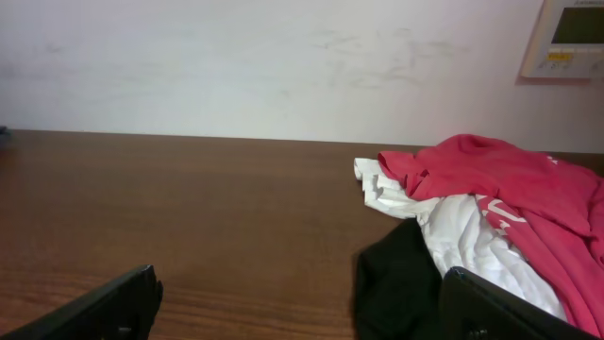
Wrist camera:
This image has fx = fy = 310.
**Would shoving the white garment seen at (466, 245) rightward bring it closer to the middle of the picture?
[a] yes [b] no**
[b]

**Cutting the print down the middle and keeping only the right piece, would you still have most of the black garment seen at (399, 280)?
[a] yes [b] no**
[a]

